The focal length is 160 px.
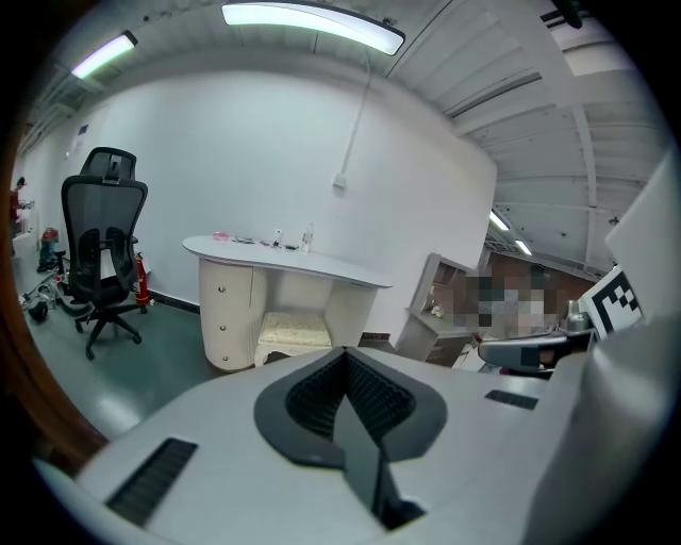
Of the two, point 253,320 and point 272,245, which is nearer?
point 253,320

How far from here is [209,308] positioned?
626mm

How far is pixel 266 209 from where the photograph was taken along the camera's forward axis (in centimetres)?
102.3

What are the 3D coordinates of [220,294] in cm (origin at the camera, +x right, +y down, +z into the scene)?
(-53.8, 10.3, 61.5)

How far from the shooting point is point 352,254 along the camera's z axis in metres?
1.26

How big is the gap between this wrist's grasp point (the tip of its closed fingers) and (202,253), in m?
0.70

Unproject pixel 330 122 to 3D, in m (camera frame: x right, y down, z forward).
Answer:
(-0.085, -1.132, 0.965)

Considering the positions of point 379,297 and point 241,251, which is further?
point 379,297

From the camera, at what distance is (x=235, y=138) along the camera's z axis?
2.738ft

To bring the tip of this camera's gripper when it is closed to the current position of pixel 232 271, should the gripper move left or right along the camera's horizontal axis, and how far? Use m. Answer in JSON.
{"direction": "left", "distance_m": 0.474}

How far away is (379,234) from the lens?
1274 mm

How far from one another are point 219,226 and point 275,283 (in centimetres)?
58.8

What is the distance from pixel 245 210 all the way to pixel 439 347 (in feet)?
7.25

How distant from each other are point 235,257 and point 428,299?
5.277 feet

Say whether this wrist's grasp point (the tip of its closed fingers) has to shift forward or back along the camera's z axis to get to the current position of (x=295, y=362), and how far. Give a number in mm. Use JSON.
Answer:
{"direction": "back", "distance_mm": 23}

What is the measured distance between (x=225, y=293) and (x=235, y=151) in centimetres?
100.7

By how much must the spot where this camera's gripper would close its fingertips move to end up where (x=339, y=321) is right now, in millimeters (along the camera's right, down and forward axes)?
(-18, 243, 799)

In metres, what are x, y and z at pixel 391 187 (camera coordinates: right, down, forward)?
(0.406, -0.686, 1.203)

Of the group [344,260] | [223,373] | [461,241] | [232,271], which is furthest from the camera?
[461,241]

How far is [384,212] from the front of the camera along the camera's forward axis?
4.070 ft

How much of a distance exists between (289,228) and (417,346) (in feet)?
4.93

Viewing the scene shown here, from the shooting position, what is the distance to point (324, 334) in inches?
30.96

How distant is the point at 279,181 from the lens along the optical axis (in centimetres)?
99.8

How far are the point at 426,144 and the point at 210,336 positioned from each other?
2.20 metres

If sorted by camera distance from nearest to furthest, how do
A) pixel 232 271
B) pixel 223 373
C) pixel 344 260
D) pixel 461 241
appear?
1. pixel 232 271
2. pixel 223 373
3. pixel 344 260
4. pixel 461 241

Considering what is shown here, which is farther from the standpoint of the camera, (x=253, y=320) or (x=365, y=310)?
(x=365, y=310)

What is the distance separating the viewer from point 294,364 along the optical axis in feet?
0.28
